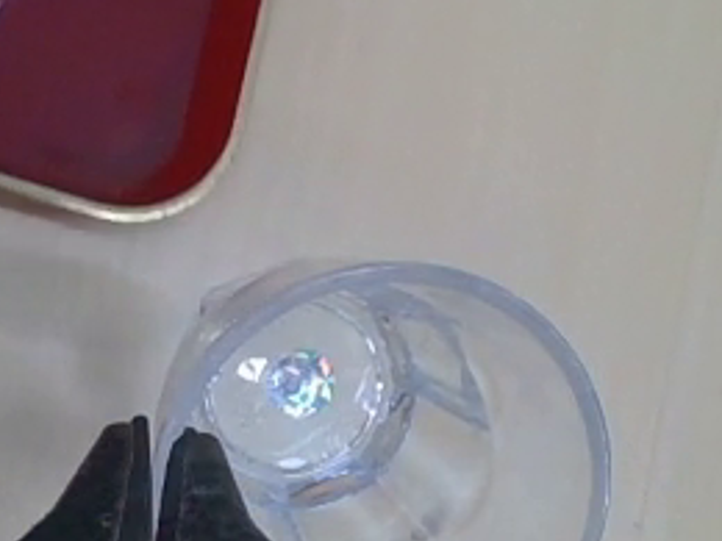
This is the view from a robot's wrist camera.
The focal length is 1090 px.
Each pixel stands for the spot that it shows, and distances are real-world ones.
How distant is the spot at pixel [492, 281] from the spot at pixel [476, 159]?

1.3 inches

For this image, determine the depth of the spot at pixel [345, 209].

11.3 inches

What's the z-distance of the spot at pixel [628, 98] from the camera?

13.4 inches

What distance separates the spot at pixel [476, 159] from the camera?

12.2 inches

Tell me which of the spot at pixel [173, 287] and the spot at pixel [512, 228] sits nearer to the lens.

The spot at pixel [173, 287]

